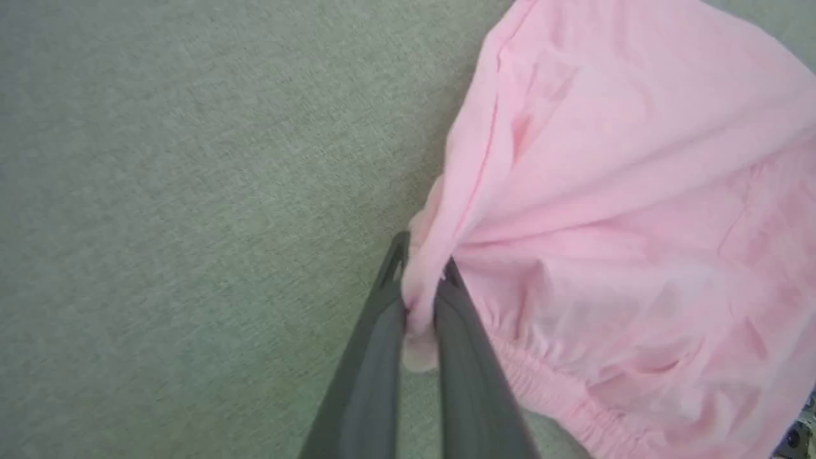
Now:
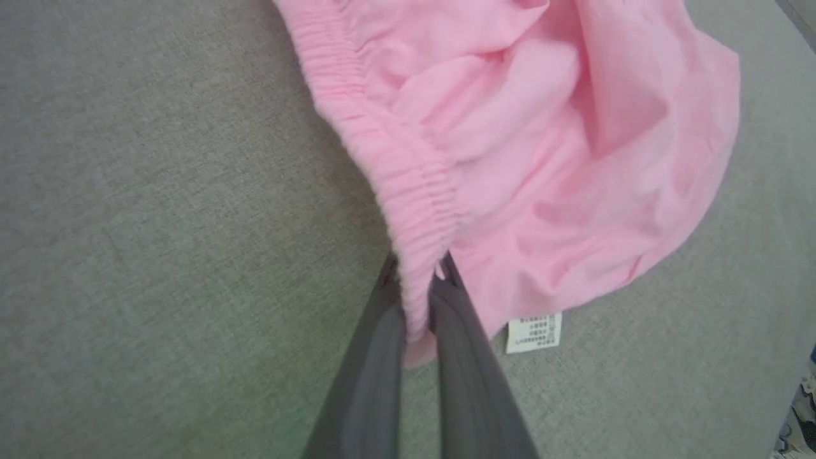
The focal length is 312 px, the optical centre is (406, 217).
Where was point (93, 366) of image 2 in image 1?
[182, 186]
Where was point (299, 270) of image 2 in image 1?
[340, 125]
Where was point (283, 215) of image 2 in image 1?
[326, 82]
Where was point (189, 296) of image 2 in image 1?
[254, 139]
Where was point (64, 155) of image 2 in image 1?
[153, 34]
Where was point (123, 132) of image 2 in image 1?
[198, 18]
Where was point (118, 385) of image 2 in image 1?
[201, 201]
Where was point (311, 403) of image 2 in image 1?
[351, 227]
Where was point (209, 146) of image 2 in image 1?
[265, 28]
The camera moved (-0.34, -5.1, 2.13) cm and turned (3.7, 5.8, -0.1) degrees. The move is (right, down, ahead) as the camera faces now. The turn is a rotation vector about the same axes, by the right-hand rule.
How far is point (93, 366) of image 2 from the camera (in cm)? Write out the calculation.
Match in image 1: (182, 186)
Lens distortion: too large to triangulate
Estimated depth ≈ 9.1 cm
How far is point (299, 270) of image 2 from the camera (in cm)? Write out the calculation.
Match in image 1: (340, 125)
Lens distortion: small
Without the rotation = (340, 125) rotated by (-3.7, -5.8, 0.1) degrees = (308, 144)
Disparity in y = 144 - 270 = -126 px
Pixels from centre = 144 - 217 = -73 px
Depth = (focal length × move down - pixels from centre × move ahead) / disparity = (312 × (-5.1) - (-73) × 2.13) / (-126) = (-1591.2 - (-155.49)) / (-126) = -1435.71 / (-126) = 11.4 cm
